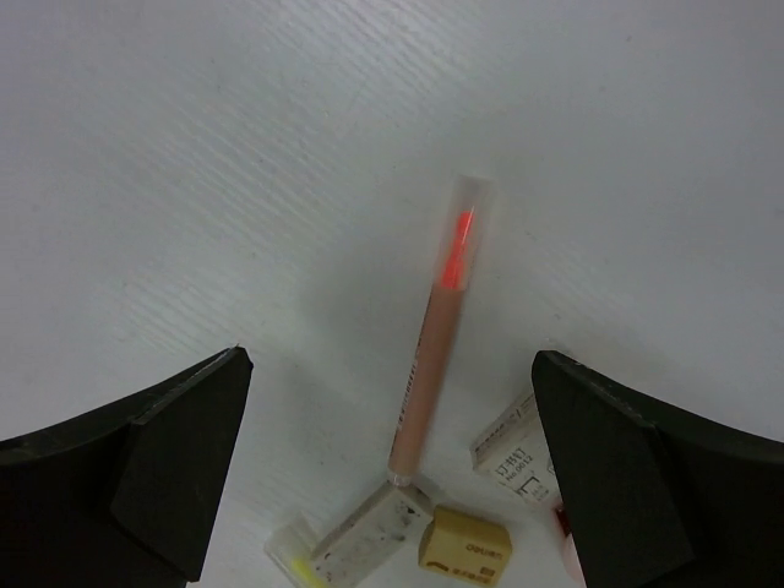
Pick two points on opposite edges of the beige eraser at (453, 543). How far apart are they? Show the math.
Actual size ≈ 3.4 cm
Edge pixels: (424, 534), (507, 561)
Apparent size = sqrt((507 - 424)^2 + (561 - 534)^2) = 87 px
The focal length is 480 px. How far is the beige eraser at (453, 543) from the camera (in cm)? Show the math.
Depth = focal length * actual size / apparent size = 480 * 3.4 / 87 = 18.8 cm
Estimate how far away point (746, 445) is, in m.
0.07
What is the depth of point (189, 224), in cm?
17.2
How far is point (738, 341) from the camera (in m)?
0.17
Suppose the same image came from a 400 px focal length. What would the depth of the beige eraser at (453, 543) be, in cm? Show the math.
Depth = focal length * actual size / apparent size = 400 * 3.4 / 87 = 15.6 cm
